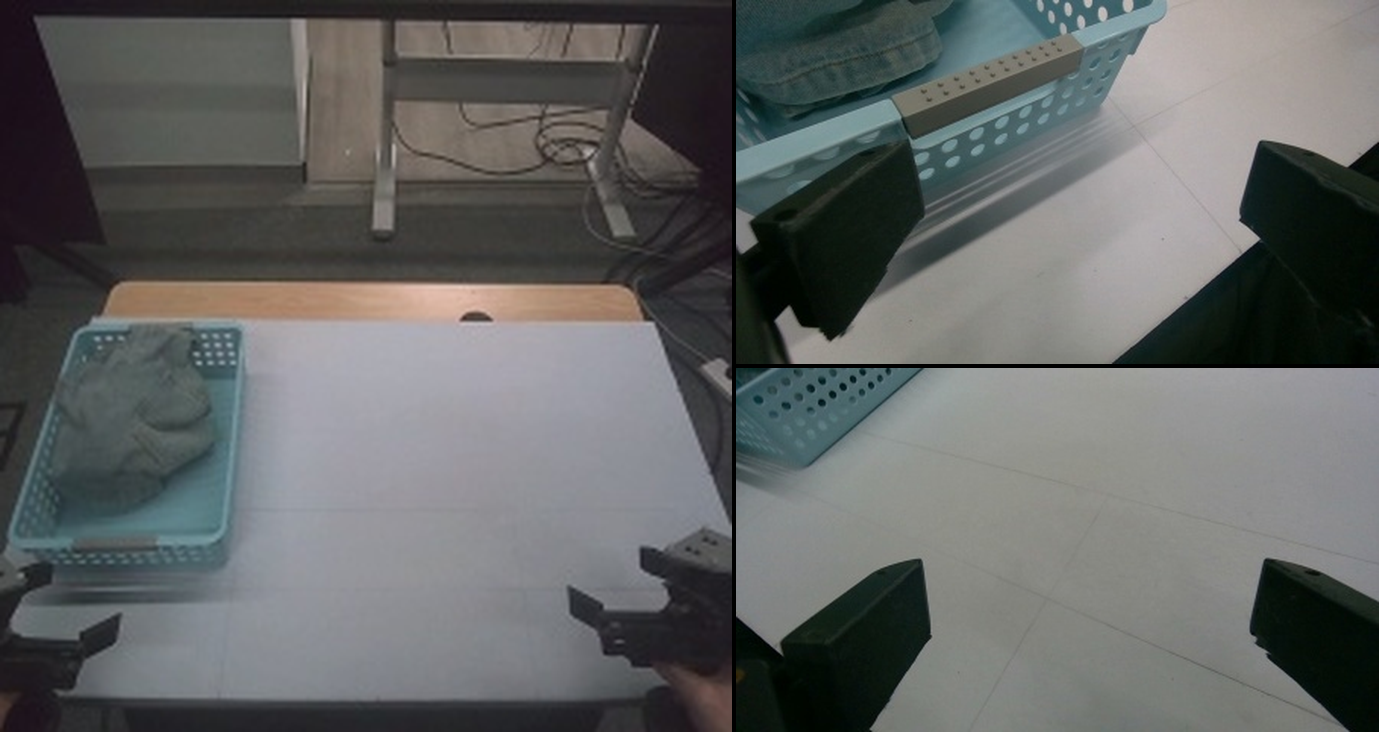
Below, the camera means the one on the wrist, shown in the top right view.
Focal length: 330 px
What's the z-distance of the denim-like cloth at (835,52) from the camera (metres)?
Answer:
0.170 metres.
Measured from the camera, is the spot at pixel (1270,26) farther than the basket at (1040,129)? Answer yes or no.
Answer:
Yes.
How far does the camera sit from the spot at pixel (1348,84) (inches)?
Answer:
11.7 inches.
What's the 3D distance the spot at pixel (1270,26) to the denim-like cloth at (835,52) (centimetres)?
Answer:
37.0 centimetres.
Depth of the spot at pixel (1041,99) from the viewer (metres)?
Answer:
0.173 metres.
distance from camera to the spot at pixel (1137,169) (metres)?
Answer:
0.216 metres.
